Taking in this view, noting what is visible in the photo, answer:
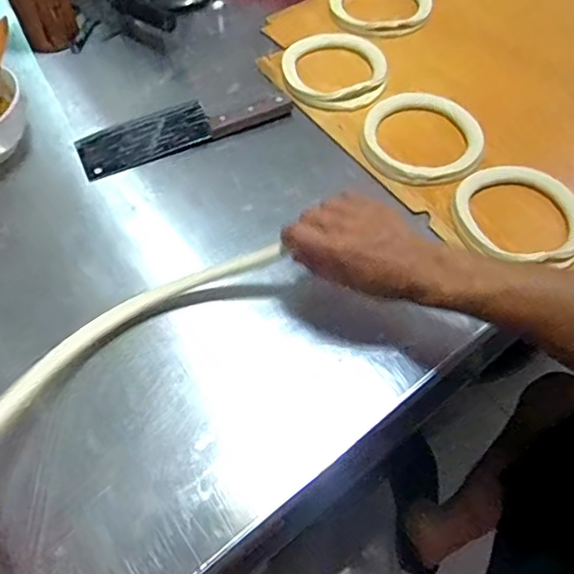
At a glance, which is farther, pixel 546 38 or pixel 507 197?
pixel 546 38

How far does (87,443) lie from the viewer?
0.542 meters

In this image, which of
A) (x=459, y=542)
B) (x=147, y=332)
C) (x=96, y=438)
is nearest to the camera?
(x=96, y=438)

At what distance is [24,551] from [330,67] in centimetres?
71.0

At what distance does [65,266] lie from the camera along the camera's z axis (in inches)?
26.52

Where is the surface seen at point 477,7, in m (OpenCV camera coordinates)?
(0.306, -0.451, 0.915)

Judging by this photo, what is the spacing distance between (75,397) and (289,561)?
2.593ft

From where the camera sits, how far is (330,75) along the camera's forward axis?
0.836 metres

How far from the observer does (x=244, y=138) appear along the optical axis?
766 mm

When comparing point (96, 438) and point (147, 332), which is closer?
point (96, 438)

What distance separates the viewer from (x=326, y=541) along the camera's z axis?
1194 millimetres

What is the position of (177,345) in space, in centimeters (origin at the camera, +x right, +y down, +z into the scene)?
(-11.7, 6.3, 60.7)

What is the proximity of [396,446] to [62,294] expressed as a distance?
0.783 meters

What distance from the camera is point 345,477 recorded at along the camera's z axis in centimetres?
121.8

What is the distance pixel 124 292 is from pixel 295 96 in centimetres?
37.3

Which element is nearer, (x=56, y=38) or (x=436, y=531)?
(x=56, y=38)

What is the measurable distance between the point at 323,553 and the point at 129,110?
3.088ft

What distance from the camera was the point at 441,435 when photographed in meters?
1.111

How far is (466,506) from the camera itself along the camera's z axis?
1.129m

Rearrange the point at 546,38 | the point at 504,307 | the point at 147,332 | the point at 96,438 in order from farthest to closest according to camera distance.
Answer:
1. the point at 546,38
2. the point at 147,332
3. the point at 96,438
4. the point at 504,307

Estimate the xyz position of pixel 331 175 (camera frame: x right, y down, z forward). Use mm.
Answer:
(58, -143, 729)

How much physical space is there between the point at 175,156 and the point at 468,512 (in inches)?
34.83

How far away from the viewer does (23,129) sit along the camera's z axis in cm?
78.7
